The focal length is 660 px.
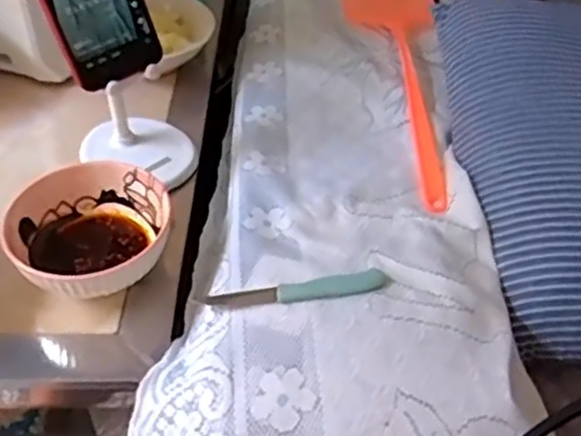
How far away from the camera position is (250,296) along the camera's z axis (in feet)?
1.625

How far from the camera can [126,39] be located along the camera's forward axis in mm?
548

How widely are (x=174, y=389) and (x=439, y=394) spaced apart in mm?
179

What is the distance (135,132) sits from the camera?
0.649 meters

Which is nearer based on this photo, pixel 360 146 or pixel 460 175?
pixel 460 175

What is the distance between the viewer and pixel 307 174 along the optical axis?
620mm

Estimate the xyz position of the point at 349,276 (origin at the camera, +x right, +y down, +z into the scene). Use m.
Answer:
(0.046, 0.045, 0.511)

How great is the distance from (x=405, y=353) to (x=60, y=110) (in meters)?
0.447

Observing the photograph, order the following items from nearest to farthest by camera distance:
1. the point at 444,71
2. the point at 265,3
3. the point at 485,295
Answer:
1. the point at 485,295
2. the point at 444,71
3. the point at 265,3

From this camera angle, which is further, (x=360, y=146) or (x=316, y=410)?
(x=360, y=146)

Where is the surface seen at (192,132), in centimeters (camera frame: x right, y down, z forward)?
(-10.2, -9.2, 71.2)

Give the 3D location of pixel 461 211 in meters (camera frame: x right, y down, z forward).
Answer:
(0.154, -0.006, 0.578)

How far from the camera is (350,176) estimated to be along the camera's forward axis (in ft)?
2.026

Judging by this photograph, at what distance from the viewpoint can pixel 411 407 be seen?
0.445m

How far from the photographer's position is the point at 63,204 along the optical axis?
0.557 metres

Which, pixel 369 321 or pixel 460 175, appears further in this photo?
pixel 460 175

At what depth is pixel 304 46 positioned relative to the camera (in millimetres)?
763

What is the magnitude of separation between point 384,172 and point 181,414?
294mm

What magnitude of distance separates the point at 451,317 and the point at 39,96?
19.00 inches

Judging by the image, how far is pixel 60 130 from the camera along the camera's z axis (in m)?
0.696

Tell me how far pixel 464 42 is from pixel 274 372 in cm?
47.3

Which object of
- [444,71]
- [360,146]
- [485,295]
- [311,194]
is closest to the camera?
[485,295]

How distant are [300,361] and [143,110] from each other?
38.7 cm
